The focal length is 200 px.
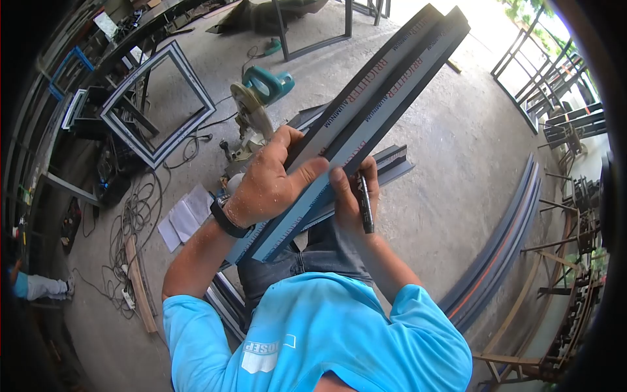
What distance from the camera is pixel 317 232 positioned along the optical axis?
528mm

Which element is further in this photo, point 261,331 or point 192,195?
point 192,195

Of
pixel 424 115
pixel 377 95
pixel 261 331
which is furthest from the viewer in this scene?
pixel 424 115

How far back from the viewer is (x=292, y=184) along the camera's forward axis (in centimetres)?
23.6

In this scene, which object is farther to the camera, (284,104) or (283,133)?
(284,104)

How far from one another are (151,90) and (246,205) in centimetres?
193.3

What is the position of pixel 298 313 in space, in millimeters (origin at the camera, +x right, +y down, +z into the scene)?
(-17, 196, 312)

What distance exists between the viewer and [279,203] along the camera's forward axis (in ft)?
0.77

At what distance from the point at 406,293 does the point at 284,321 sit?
23.3 centimetres

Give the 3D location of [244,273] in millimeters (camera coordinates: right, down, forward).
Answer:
(-167, 185, 481)

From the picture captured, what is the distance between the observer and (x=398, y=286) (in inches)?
13.22

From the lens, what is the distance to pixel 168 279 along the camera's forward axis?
0.25 meters

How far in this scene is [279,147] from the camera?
23.7cm

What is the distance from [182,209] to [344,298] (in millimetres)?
908

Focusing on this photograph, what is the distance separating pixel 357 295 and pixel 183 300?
1.103ft

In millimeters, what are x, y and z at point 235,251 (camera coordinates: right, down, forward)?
(-133, 91, 345)

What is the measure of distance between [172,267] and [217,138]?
0.97 m

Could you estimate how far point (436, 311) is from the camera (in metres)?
0.26

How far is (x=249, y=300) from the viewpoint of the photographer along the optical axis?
0.48m

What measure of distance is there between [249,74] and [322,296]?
0.71 metres

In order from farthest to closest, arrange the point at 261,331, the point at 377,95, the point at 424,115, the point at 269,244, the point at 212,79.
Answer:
1. the point at 212,79
2. the point at 424,115
3. the point at 269,244
4. the point at 261,331
5. the point at 377,95

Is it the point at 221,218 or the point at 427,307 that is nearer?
the point at 221,218

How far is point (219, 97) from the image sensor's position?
1114 millimetres
